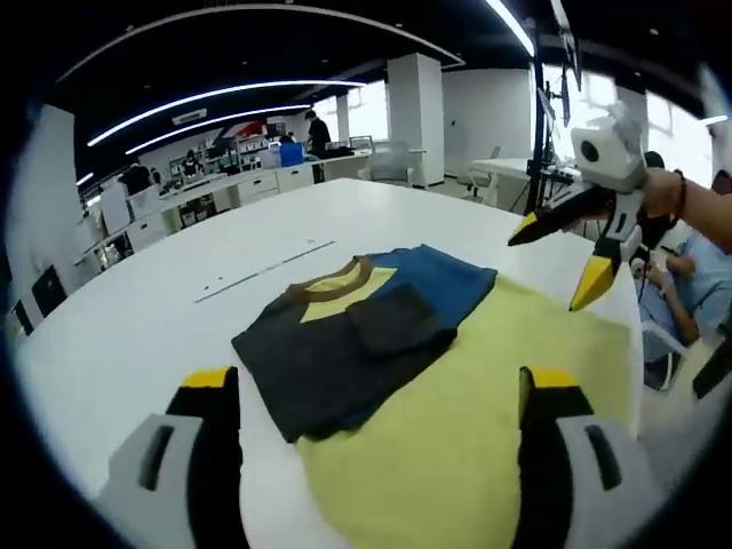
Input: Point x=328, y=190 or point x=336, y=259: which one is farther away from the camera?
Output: point x=328, y=190
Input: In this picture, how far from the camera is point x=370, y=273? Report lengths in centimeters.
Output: 35.4
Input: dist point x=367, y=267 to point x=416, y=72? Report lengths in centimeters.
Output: 451.7
